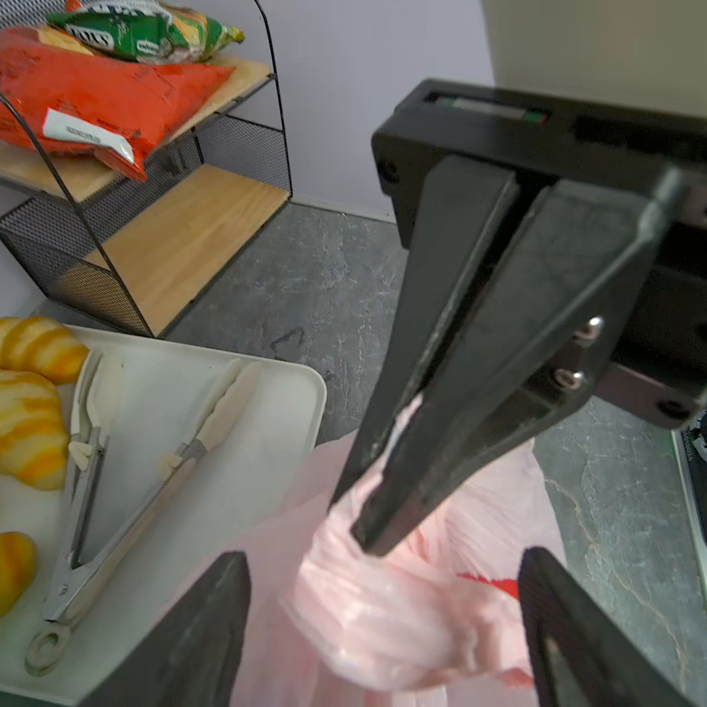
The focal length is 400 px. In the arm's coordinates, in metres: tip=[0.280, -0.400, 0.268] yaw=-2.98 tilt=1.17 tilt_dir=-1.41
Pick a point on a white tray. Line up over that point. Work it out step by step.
White tray: pixel (230, 494)
Going straight down, the gripper lands at: (373, 577)
Offset right in the image ≈ -0.121 m
Offset up in the image ≈ 0.110 m
Image right, in the arm's axes = (cos(yaw), sin(yaw)) = (cos(-2.98), sin(-2.98)) = (-0.987, -0.161)
Image up, in the arm's axes = (-sin(yaw), cos(yaw)) = (0.161, -0.987)
Move = offset right * image right + offset up * image up = -0.121 * (-0.987, -0.161) + 0.110 * (0.161, -0.987) = (0.137, -0.089) m
Target = tip + move = (0.280, -0.400) + (0.137, -0.089) = (0.417, -0.489) m
Length of the move = sqrt(0.137^2 + (-0.089)^2) = 0.163 m
Lined up before moving (within 0.02 m)? 0.163 >= 0.02, so no
